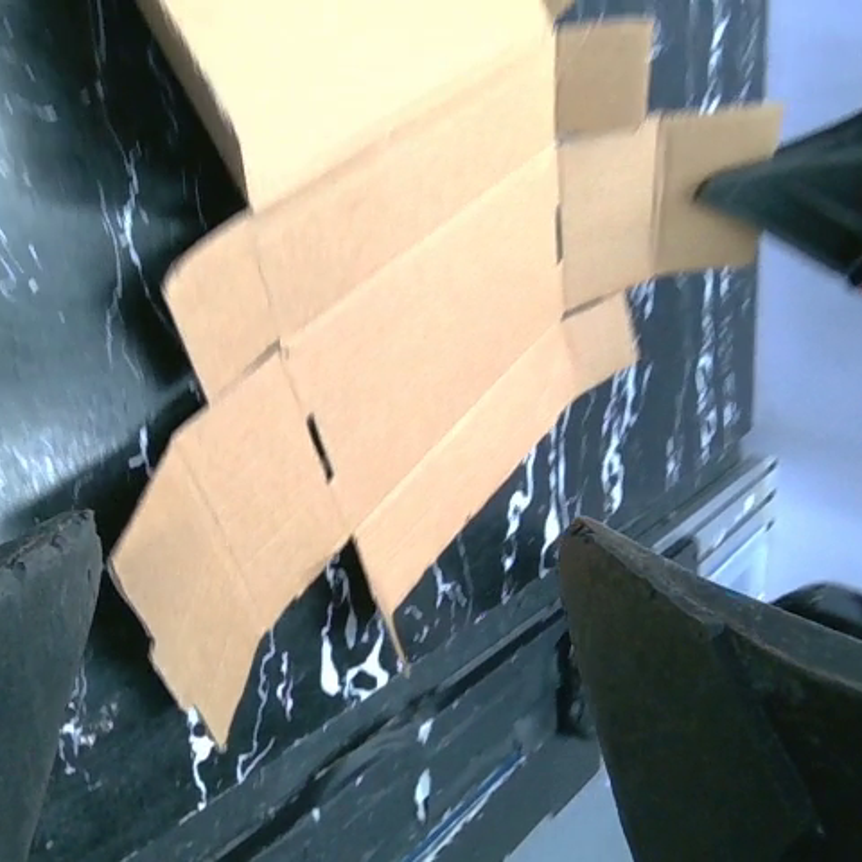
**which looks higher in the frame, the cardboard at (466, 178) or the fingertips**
the cardboard at (466, 178)

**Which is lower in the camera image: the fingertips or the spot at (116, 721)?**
the spot at (116, 721)

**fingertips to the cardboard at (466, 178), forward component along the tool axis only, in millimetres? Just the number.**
196

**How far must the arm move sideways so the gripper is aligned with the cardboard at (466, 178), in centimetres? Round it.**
right 5

